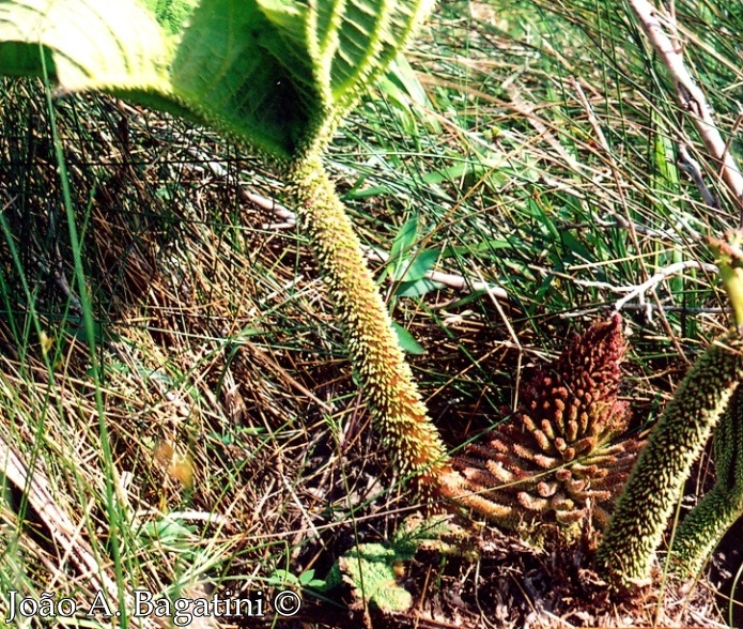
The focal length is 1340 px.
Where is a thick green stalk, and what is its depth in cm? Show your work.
Pixel: (369, 328)
Edges: (302, 162), (430, 489)
Size in pixels = sqrt((430 - 302)^2 + (489 - 162)^2) = 351 px
True size: about 39.0 cm
Depth = focal length * true size / size in pixels = 1340 * 39.0 / 351 = 148.9 cm
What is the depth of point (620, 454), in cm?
153.0
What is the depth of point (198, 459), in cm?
173.4
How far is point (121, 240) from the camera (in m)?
1.909
